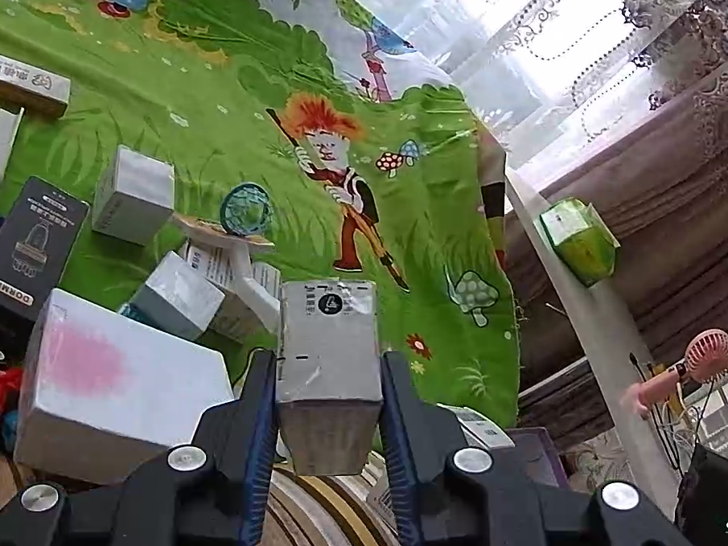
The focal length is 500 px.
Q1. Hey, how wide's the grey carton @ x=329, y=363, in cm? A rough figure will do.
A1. 2 centimeters

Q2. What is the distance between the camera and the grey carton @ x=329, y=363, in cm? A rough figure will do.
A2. 10 centimeters

